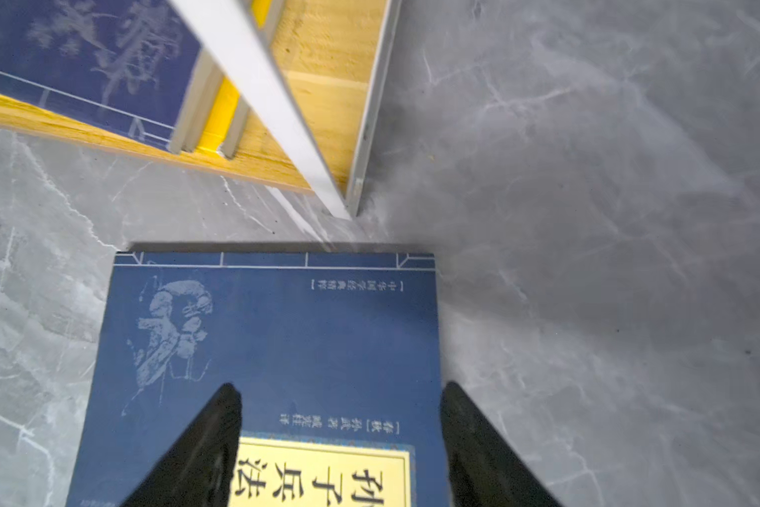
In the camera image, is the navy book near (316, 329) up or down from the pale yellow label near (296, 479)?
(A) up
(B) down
A
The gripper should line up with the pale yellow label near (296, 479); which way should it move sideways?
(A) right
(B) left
B
